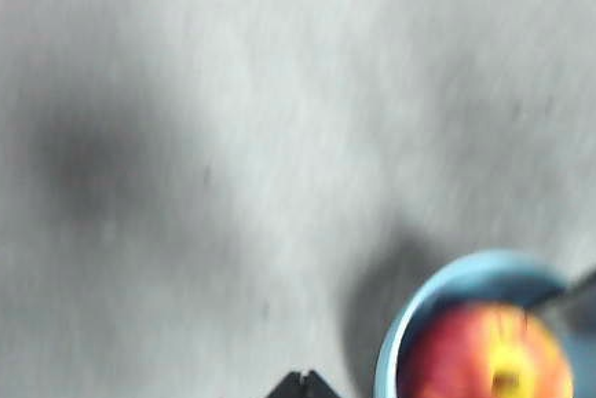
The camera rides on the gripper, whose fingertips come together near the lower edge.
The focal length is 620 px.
* **the apple at pixel <486, 378> side relative to gripper (left/right):** right
* **the blue bowl at pixel <509, 277> offset left or right of the fingertips:** right by 3.8 inches
* **the apple at pixel <486, 378> depth along approach from the jaw tips:** 4.6 inches
